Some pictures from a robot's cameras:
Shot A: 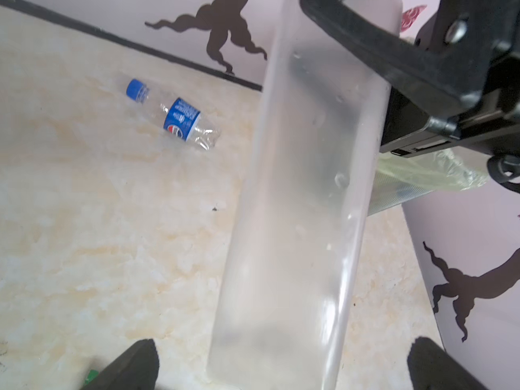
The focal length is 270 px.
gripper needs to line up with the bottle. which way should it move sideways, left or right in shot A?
left
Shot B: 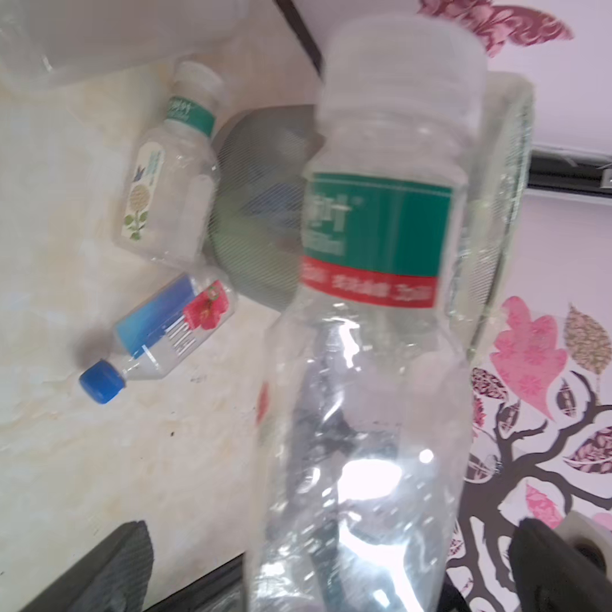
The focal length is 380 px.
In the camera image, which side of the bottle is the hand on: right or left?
right
